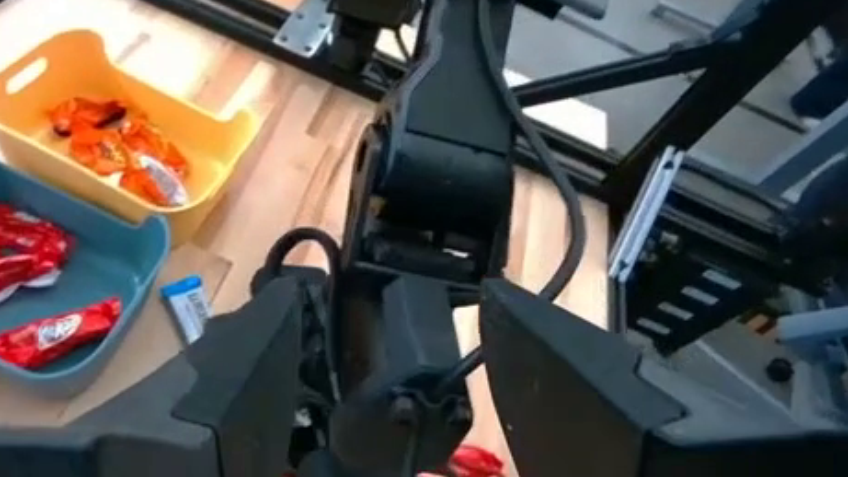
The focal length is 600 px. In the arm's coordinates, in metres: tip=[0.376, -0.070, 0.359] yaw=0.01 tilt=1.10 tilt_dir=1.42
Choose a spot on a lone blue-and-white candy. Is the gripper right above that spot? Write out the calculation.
Lone blue-and-white candy: at (186, 306)
Going straight down, the gripper lands: below the image
Offset right in the image: about -0.028 m
Offset up in the image: about 0.191 m
Image right, in the arm's axes = (cos(yaw), sin(yaw)) = (cos(0.01), sin(0.01)) = (1.000, 0.010)
Image up, in the arm's axes = (-sin(yaw), cos(yaw)) = (-0.010, 1.000)
Move = offset right * image right + offset up * image up = -0.028 * (1.000, 0.010) + 0.191 * (-0.010, 1.000) = (-0.030, 0.191) m
Goal = tip + move = (0.376, -0.070) + (-0.030, 0.191) = (0.346, 0.121) m
Distance to move = sqrt((-0.030)^2 + 0.191^2) = 0.193 m
Lined up (within 0.02 m)? 0.193 >= 0.02, so no
